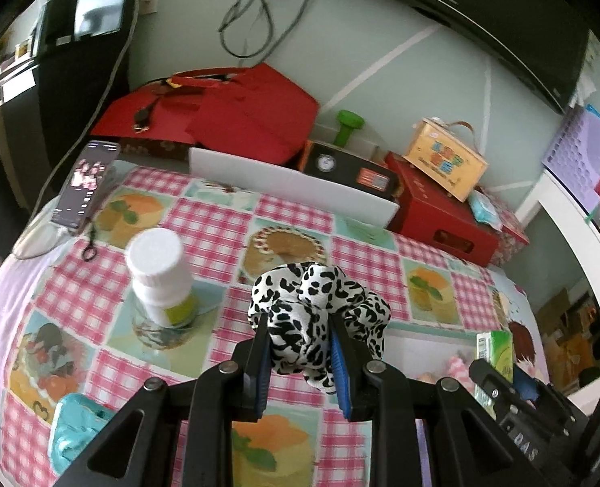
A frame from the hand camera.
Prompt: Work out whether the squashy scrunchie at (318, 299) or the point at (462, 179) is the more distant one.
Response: point at (462, 179)

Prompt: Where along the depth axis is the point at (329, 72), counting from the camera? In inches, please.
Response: 21.3

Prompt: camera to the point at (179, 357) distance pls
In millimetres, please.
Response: 210

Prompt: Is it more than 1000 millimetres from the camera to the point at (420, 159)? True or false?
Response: False.

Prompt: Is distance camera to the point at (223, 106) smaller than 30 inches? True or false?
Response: True.

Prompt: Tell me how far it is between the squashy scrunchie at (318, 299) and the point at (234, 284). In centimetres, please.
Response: 19.1

